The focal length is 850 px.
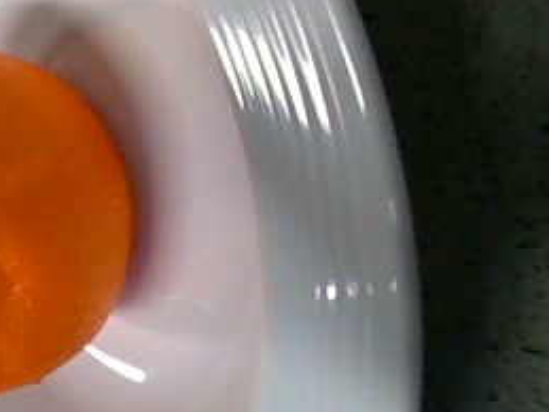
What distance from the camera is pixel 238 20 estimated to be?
115 mm

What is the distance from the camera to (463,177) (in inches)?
5.43

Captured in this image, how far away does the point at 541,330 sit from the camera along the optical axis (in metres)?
0.138

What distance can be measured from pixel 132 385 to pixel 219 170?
6.0 cm

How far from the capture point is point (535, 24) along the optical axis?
0.402 feet

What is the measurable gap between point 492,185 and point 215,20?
0.050 m

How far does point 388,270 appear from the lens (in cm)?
11.0

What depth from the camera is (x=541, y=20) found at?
0.122 metres

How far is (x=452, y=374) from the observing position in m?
0.152

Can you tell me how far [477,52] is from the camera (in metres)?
0.129

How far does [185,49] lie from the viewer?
6.49 inches

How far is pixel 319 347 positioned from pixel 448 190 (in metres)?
0.035

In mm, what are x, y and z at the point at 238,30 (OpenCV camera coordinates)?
(-5, -24, 116)

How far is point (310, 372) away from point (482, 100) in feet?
0.157

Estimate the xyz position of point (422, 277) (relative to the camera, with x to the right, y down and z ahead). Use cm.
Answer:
(2.5, 1.2, 15.0)

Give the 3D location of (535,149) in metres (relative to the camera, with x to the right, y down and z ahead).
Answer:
(0.038, -0.009, 0.129)
